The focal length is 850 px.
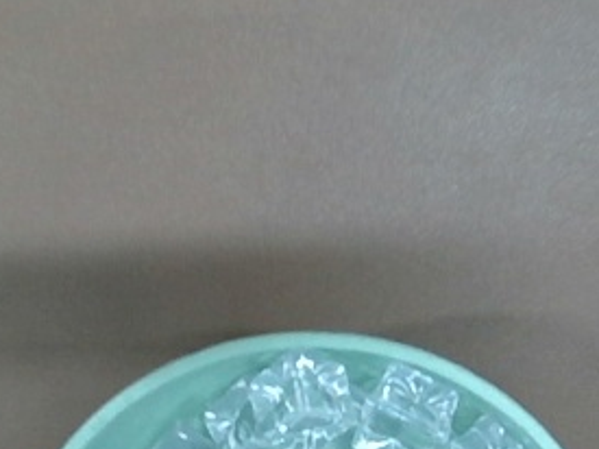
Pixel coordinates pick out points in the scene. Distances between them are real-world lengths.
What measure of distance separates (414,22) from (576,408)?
0.363ft

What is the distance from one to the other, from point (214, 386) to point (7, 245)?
0.242 ft

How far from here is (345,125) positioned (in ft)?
0.733

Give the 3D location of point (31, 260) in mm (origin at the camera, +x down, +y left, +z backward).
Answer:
(10, 71, -232)

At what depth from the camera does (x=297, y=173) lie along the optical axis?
0.738 feet

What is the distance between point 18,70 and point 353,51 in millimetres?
87

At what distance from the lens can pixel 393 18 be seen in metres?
0.222

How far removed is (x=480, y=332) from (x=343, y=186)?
0.175 ft

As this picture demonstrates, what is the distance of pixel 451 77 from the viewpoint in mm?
221

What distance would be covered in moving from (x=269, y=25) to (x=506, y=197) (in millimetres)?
76

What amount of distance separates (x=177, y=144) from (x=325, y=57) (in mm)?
45

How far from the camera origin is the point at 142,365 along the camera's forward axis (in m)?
0.232

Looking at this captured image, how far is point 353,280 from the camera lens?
0.736 ft

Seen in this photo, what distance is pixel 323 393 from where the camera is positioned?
0.195 m

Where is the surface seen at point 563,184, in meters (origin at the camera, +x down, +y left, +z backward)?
(-0.011, -0.069, -0.219)

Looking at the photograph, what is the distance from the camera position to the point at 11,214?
23.2 centimetres

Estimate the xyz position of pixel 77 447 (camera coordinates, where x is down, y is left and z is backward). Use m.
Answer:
(0.047, 0.046, -0.177)

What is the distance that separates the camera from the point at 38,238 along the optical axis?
23.2cm
